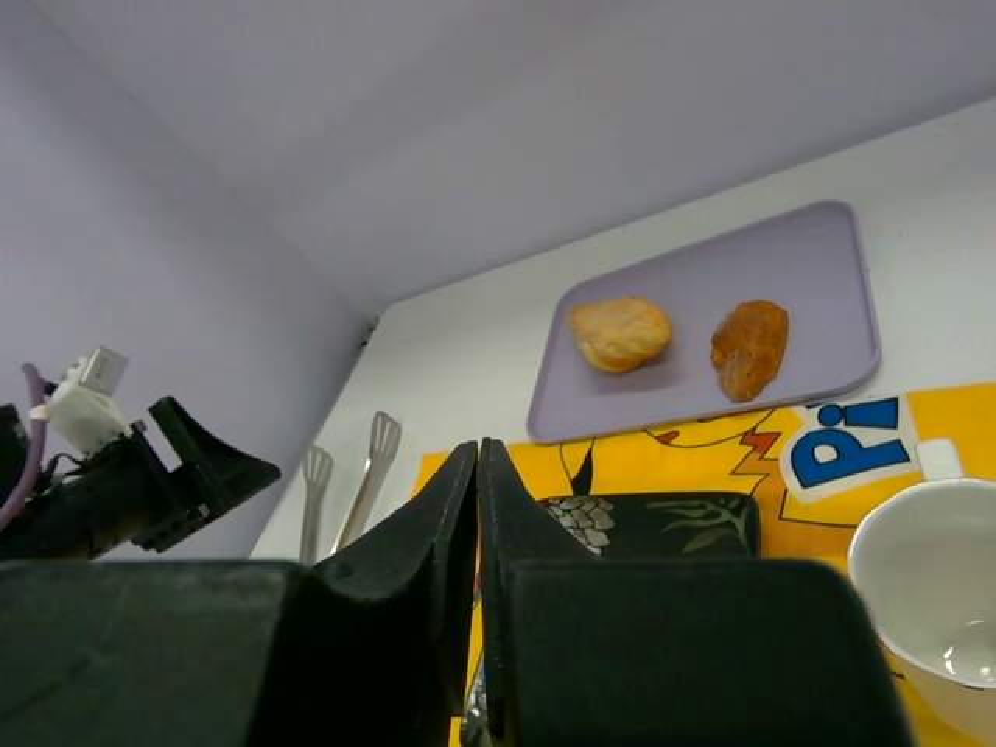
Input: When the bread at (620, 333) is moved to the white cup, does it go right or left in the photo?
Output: Right.
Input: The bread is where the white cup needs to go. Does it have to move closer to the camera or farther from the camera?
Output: Farther.
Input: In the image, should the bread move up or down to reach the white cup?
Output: Down.
